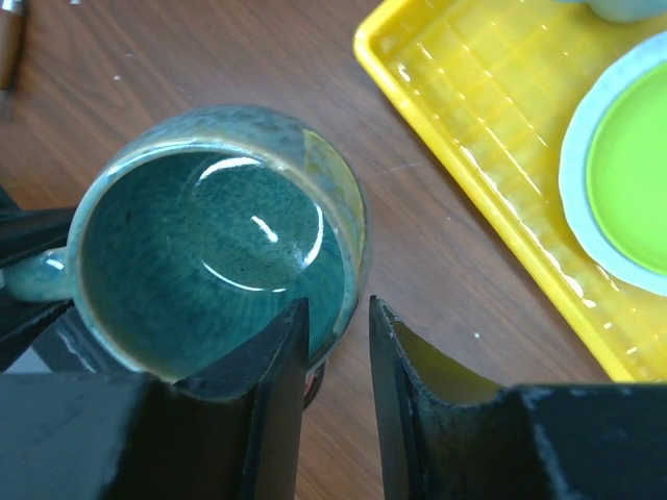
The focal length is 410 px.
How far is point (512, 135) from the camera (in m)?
0.327
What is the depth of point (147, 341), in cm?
15.0
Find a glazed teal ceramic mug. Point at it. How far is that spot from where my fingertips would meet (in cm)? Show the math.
Where the fingertips would meet: pixel (337, 305), depth ≈ 14.9 cm
Glazed teal ceramic mug: pixel (225, 216), depth ≈ 18.4 cm
Ahead = object depth - fingertip depth = 18.4 - 14.9 = 3.5 cm
Right of the fingertips ≈ -5.1 cm
Down from the fingertips ≈ -3.6 cm
Straight-line distance = sqrt(ahead^2 + right^2 + down^2) = sqrt(3.5^2 + (-5.1)^2 + (-3.6)^2) = 7.2 cm
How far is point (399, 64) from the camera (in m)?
0.337
